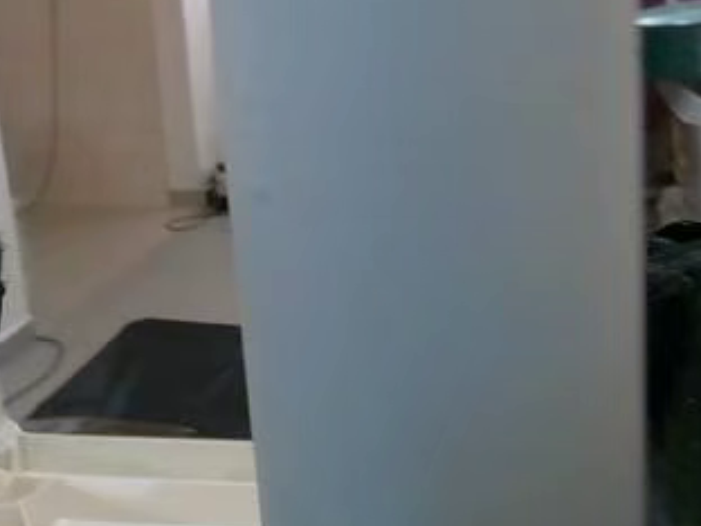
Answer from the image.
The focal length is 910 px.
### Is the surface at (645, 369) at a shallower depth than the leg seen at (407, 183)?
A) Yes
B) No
B) No

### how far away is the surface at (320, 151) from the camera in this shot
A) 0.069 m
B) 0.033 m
A) 0.069 m

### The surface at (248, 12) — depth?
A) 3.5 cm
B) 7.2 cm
B) 7.2 cm

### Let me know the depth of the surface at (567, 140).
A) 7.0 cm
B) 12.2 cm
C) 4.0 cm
A) 7.0 cm

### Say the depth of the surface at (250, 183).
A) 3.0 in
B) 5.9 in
A) 3.0 in

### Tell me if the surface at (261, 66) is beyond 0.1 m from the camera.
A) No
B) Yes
A) No

